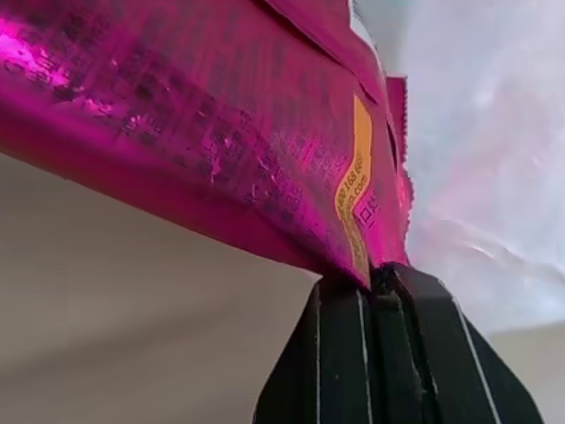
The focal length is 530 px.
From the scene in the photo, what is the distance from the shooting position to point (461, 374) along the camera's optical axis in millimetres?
61

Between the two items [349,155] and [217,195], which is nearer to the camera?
[217,195]

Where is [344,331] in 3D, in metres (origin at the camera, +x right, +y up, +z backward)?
(0.008, -0.016, -0.068)

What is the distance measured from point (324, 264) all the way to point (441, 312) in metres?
0.018

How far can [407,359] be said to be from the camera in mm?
64

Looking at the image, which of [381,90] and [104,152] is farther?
[381,90]

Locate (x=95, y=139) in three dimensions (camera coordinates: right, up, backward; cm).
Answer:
(-2.2, 0.9, -6.4)

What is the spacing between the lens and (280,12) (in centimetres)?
10.2

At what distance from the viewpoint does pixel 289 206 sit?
0.075 meters

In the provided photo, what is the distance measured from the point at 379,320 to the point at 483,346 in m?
0.014

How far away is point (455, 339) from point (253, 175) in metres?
0.034

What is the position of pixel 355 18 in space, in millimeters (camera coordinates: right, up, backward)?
(18, 48, -131)

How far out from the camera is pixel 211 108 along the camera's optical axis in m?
0.072

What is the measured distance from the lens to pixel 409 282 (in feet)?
0.252

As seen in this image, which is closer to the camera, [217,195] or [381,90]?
[217,195]

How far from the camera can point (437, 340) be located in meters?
0.065

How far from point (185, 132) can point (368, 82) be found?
0.065m

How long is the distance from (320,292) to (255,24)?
0.049m

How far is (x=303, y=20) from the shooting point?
4.22 inches

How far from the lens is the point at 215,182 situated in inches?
2.72
